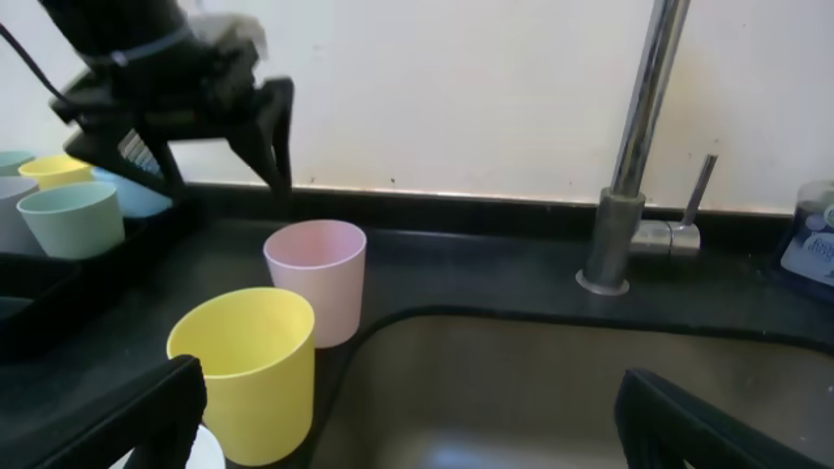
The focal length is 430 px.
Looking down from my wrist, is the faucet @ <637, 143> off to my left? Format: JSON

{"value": false}

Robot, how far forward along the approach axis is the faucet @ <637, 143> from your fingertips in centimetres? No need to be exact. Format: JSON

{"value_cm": 26}

